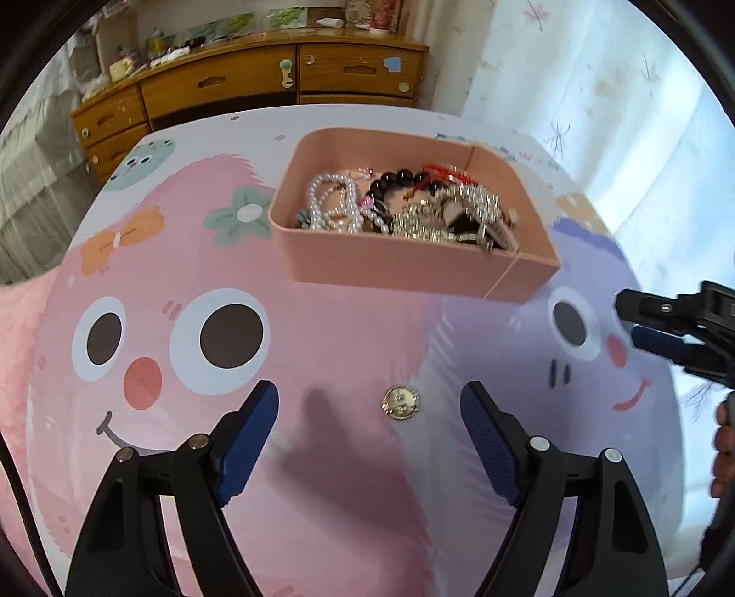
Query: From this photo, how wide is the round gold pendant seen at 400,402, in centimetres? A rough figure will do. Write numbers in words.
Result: two centimetres
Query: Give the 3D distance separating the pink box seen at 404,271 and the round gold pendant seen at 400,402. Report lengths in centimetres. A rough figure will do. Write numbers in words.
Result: seven centimetres
